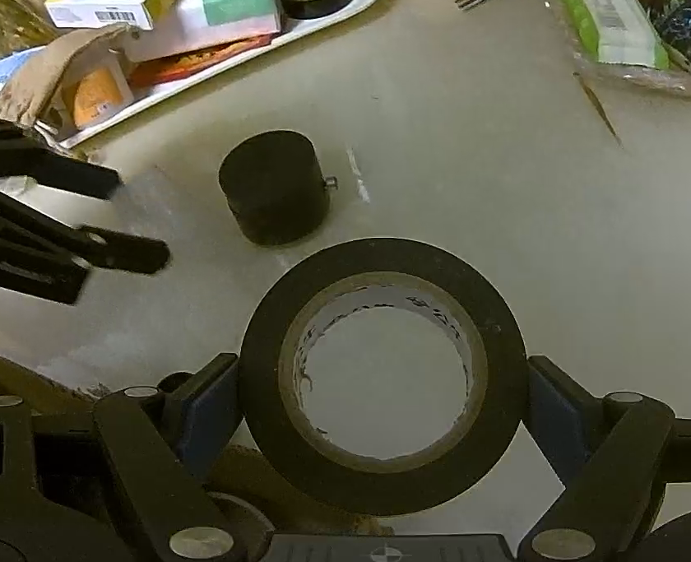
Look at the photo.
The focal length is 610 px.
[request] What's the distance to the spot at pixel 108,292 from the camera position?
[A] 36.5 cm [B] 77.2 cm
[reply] [A]
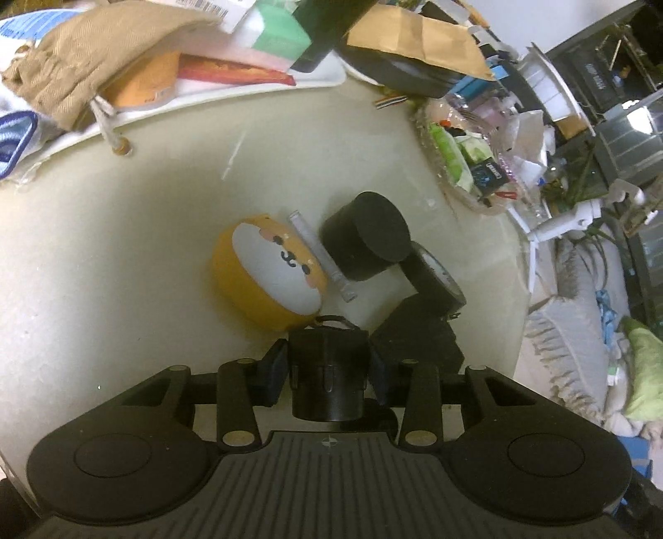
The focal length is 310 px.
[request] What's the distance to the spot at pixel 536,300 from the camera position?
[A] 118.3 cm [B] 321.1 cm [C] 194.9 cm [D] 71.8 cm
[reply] [A]
